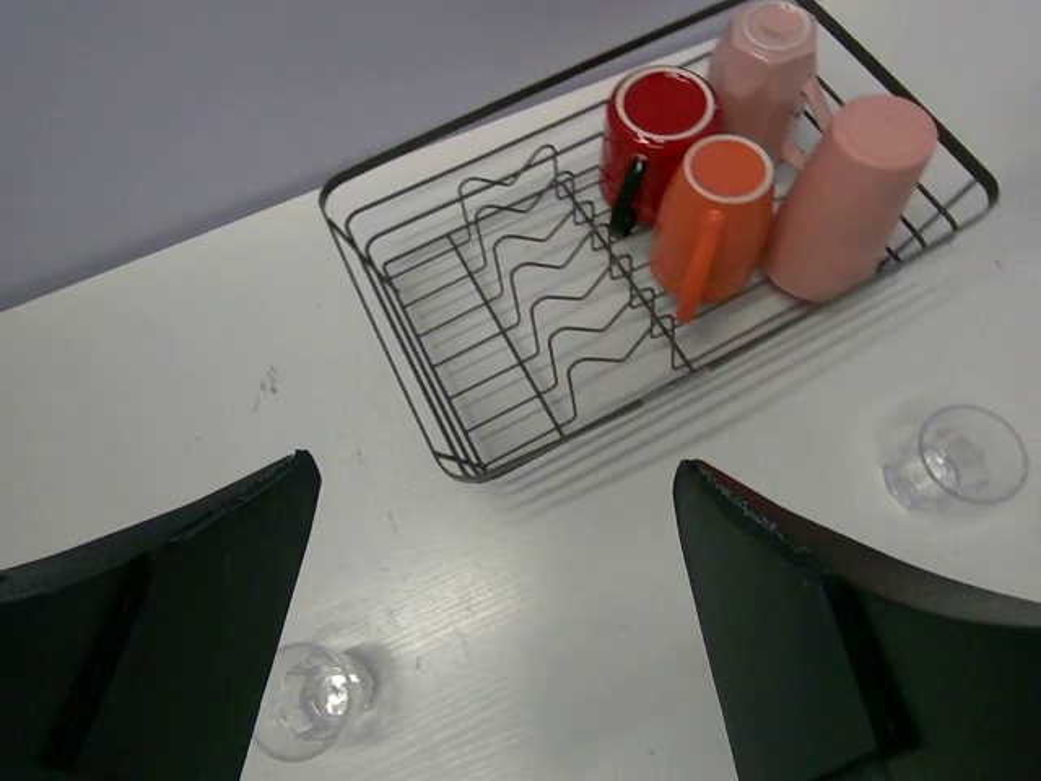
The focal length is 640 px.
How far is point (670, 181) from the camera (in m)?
0.437
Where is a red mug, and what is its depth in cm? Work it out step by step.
Location: (662, 106)
Opposite edges: (603, 195), (695, 73)
Size in pixels = sqrt((695 - 603)^2 + (195 - 73)^2) = 153 px
Real size: about 11.3 cm
Depth = focal length * real size / size in pixels = 640 * 11.3 / 153 = 47.3 cm
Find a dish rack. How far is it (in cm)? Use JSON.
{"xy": [529, 332], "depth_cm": 52.1}
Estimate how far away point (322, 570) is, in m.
0.466
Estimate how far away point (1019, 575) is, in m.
0.426
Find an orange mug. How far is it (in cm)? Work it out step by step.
Location: (718, 207)
Opposite edges: (685, 321), (738, 136)
Size in pixels = sqrt((738 - 685)^2 + (321 - 136)^2) = 192 px
Real size: about 12.6 cm
Depth = focal length * real size / size in pixels = 640 * 12.6 / 192 = 42.0 cm
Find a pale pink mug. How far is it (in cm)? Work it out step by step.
Location: (840, 212)
Opposite edges: (799, 297), (898, 98)
Size in pixels = sqrt((898 - 799)^2 + (297 - 98)^2) = 222 px
Real size: about 14.5 cm
Depth = focal length * real size / size in pixels = 640 * 14.5 / 222 = 41.8 cm
